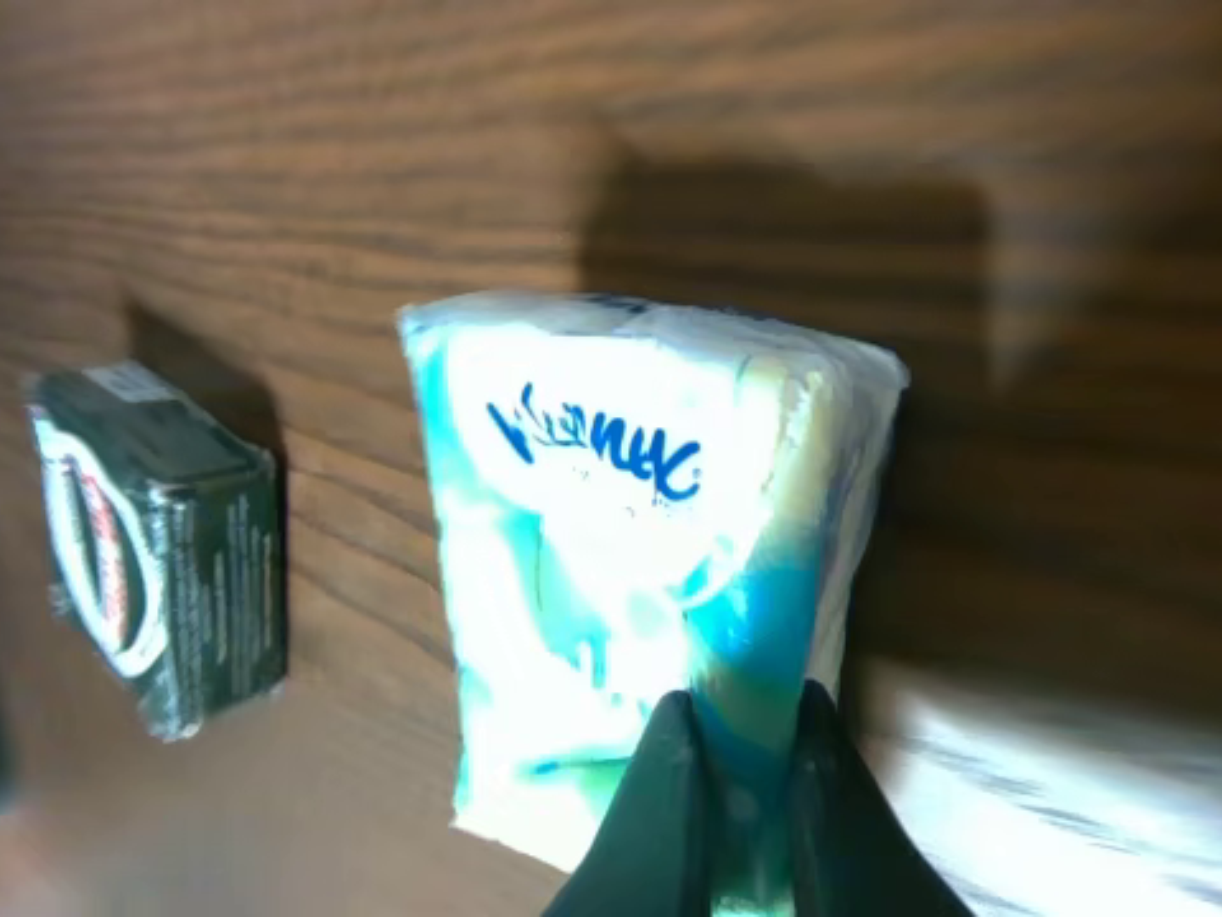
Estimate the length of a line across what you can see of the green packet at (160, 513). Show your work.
Actual span ≈ 8.4 cm
Edge pixels: (143, 368), (188, 735)
Span in pixels = √((188 − 143)² + (735 − 368)²) = 370 px
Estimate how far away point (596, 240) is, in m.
0.112
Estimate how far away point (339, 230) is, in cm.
14.3
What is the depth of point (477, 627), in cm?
10.7
